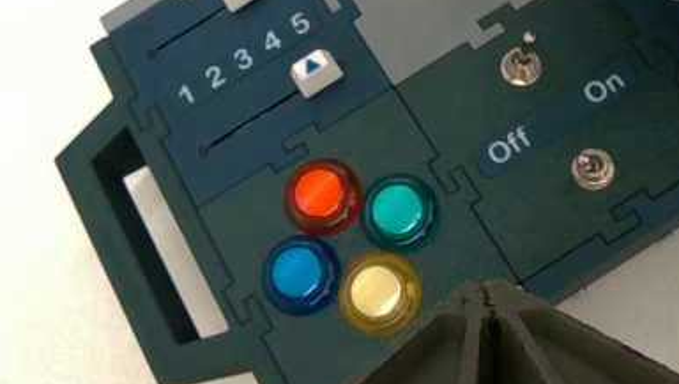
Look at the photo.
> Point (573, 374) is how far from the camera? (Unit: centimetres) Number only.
9.3
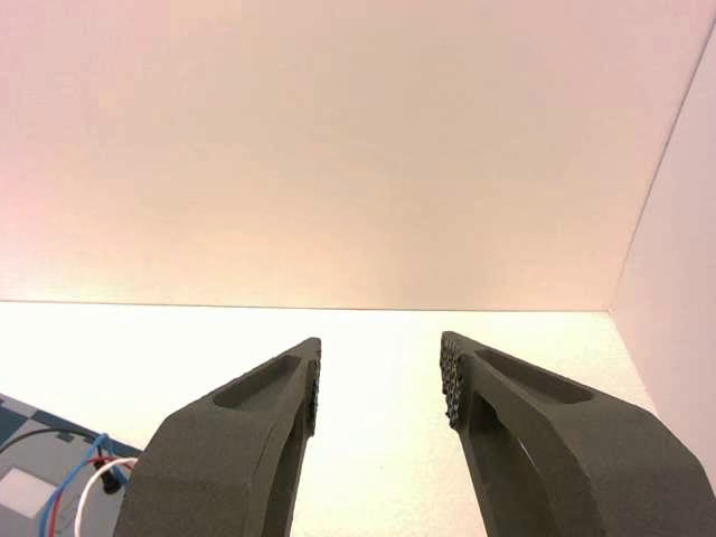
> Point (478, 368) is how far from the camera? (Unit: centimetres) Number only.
11.1
